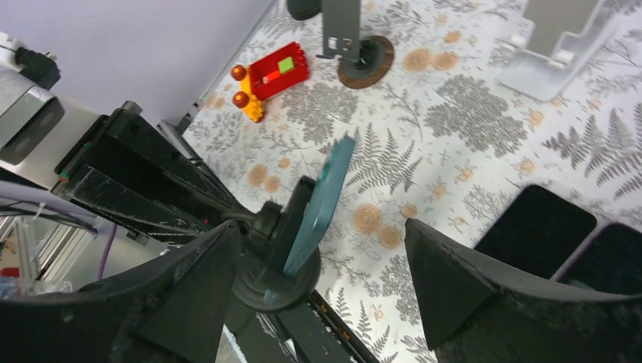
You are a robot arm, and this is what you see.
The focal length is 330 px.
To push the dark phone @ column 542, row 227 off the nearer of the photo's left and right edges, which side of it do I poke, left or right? Left.
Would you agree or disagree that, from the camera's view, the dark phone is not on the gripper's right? Disagree.
